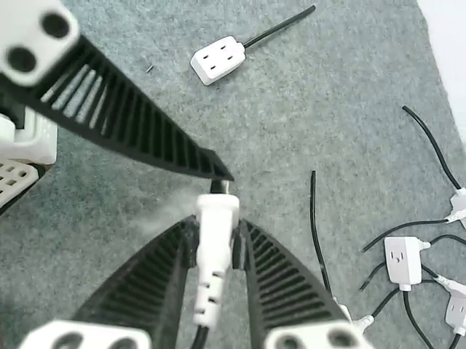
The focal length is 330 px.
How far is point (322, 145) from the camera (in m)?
0.376
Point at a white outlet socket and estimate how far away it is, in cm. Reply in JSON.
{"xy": [216, 59], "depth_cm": 32.3}
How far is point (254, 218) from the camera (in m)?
0.327
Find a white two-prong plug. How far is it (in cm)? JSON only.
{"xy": [216, 246], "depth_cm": 11.8}
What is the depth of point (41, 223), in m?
0.261
